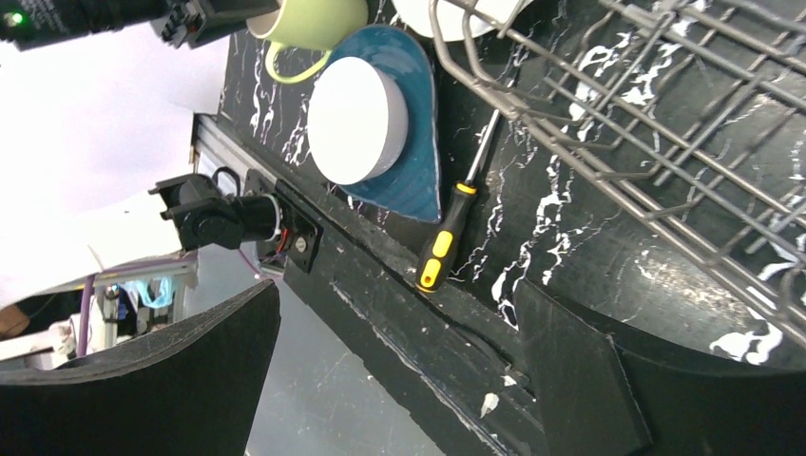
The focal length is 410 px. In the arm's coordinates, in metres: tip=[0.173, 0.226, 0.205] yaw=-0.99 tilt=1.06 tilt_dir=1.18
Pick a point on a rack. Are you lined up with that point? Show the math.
Rack: pixel (681, 176)
Spot straight below the gripper: (595, 244)
Offset right in the image ≈ 0.052 m
Offset up in the image ≈ 0.045 m
Image right, in the arm's axes = (cos(yaw), sin(yaw)) = (cos(-0.99), sin(-0.99)) = (0.549, -0.836)
Image up, in the arm's axes = (-sin(yaw), cos(yaw)) = (0.836, 0.549)
Move = offset right × image right + offset up × image up = 0.052 × (0.549, -0.836) + 0.045 × (0.836, 0.549) = (0.066, -0.019) m
Target = tip + move = (0.173, 0.226) + (0.066, -0.019) = (0.239, 0.207) m
Distance to move = √(0.066² + (-0.019)²) = 0.069 m
Lined up (within 0.02 m)? 0.069 ≥ 0.02, so no
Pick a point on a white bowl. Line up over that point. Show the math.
White bowl: pixel (356, 108)
Spot straight below the gripper: (595, 244)
Offset right in the image ≈ -0.180 m
Offset up in the image ≈ 0.111 m
Image right, in the arm's axes = (cos(yaw), sin(yaw)) = (cos(-0.99), sin(-0.99)) = (0.549, -0.836)
Image up, in the arm's axes = (-sin(yaw), cos(yaw)) = (0.836, 0.549)
Move = offset right × image right + offset up × image up = -0.180 × (0.549, -0.836) + 0.111 × (0.836, 0.549) = (-0.006, 0.211) m
Target = tip + move = (0.173, 0.226) + (-0.006, 0.211) = (0.167, 0.437) m
Distance to move = √((-0.006)² + 0.211²) = 0.211 m
Lined up before moving (within 0.02 m)? 0.211 ≥ 0.02, so no
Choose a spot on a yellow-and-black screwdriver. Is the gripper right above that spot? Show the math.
Yellow-and-black screwdriver: pixel (437, 256)
Spot straight below the gripper: (595, 244)
Offset right in the image ≈ -0.120 m
Offset up in the image ≈ -0.017 m
Image right, in the arm's axes = (cos(yaw), sin(yaw)) = (cos(-0.99), sin(-0.99)) = (0.549, -0.836)
Image up, in the arm's axes = (-sin(yaw), cos(yaw)) = (0.836, 0.549)
Move = offset right × image right + offset up × image up = -0.120 × (0.549, -0.836) + (-0.017) × (0.836, 0.549) = (-0.080, 0.091) m
Target = tip + move = (0.173, 0.226) + (-0.080, 0.091) = (0.093, 0.317) m
Distance to move = √((-0.080)² + 0.091²) = 0.121 m
Lined up (within 0.02 m)? 0.121 ≥ 0.02, so no
